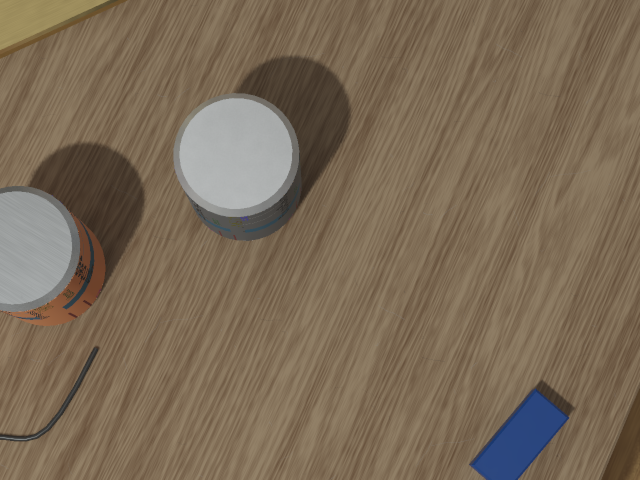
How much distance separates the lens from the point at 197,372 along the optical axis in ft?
3.099

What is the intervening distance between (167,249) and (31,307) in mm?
135

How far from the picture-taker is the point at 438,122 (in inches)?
38.09

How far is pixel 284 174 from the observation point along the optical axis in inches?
33.50

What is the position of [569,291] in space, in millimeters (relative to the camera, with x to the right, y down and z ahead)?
(163, 34, 952)

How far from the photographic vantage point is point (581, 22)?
97.7 centimetres

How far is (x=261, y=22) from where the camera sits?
97.7 centimetres

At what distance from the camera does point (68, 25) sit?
97.1 centimetres

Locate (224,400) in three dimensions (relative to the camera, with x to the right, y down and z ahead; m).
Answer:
(-0.062, 0.104, 0.942)

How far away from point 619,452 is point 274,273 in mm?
793

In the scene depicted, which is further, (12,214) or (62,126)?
(62,126)

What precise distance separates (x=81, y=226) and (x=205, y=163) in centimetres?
8.9

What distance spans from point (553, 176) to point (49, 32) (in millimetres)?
347

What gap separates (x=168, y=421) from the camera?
0.940 meters

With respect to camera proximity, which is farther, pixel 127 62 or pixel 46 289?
pixel 127 62

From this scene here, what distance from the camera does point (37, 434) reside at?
936 mm

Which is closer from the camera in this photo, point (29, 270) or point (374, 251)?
point (29, 270)
